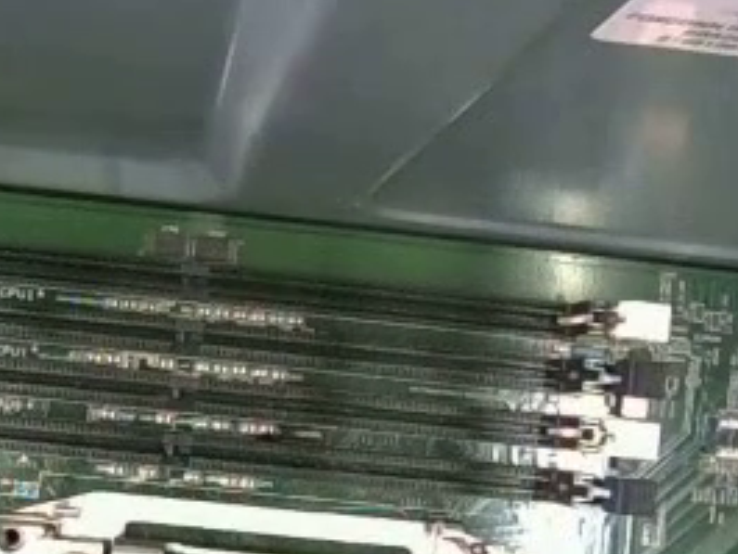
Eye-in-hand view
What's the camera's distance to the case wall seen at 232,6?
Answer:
I'd say 4.5 inches.
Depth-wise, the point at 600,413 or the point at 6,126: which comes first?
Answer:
the point at 6,126
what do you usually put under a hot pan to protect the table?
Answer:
a trivet
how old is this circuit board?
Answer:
can't tell from a photo
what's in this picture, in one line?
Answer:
A blurry close-up of memory-style slots on a green circuit board next to a grey metallic-looking surface.
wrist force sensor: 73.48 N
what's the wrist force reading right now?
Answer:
The wrist force sensor reads 73.48 N.
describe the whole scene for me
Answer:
A green circuit board with four long, dark memory-style slots runs across the lower half, with latches in alternating white and black at their right ends. A grey, shiny surface fills the top, with part of a pale label in the upper right corner. Bright glare washes out some of the lower part, and the image is a bit blurry.
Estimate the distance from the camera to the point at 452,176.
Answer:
Roughly 6.8 inches.
